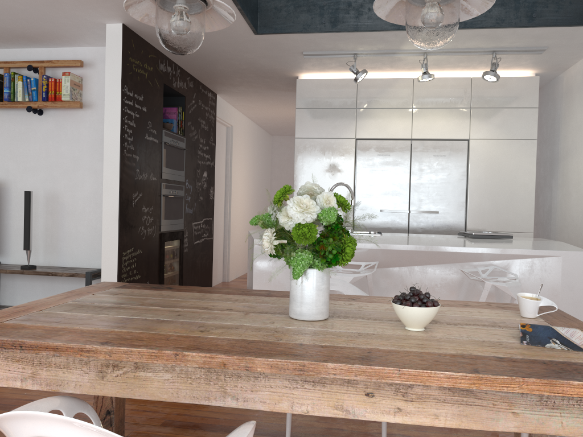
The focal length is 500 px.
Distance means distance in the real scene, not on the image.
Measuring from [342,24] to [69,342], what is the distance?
3.43 m

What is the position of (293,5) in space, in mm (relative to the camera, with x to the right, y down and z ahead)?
(16, -1709, 4057)

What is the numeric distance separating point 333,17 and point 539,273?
2.44 m

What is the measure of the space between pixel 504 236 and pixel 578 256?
0.63 metres

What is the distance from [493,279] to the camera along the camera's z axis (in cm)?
301

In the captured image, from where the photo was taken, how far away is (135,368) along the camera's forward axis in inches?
51.2

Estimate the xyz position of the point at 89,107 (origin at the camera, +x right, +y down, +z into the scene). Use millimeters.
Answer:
(-1844, -1017, 4612)

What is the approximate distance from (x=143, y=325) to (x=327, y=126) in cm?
406

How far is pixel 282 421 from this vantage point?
2.57 m

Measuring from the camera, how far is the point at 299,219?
1543 millimetres

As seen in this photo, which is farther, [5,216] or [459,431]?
[5,216]

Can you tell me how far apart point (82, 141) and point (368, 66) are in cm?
280

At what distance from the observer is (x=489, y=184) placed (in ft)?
16.4

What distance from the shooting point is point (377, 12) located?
5.47 ft

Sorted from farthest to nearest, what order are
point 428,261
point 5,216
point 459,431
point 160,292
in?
point 5,216, point 428,261, point 459,431, point 160,292

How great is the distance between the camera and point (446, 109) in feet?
16.6

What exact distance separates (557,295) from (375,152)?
2485mm

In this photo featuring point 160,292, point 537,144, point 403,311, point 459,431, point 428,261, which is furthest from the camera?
point 537,144

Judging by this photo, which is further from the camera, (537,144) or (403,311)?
(537,144)

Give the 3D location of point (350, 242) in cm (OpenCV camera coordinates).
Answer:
(19, 8, 161)

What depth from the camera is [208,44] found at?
442 cm

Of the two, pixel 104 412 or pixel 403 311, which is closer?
pixel 403 311

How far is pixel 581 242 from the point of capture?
4447 mm
